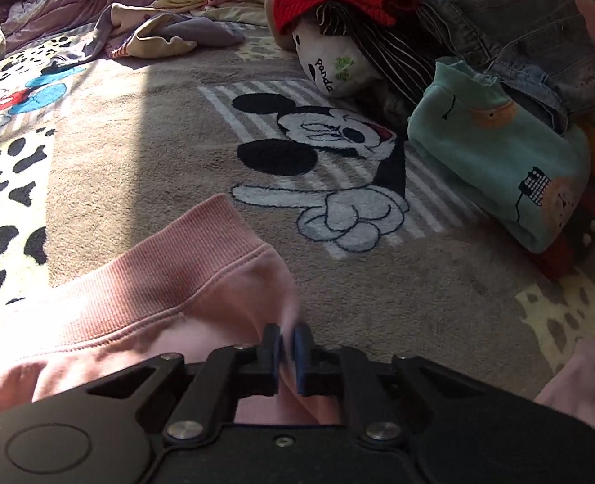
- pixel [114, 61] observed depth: 43.4 centimetres
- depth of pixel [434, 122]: 24.9 centimetres
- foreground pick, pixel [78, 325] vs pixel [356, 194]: pixel [78, 325]
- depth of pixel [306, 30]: 37.2 centimetres
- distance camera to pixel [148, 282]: 17.6 centimetres
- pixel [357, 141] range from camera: 32.5 centimetres
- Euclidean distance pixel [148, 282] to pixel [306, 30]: 36.9 centimetres
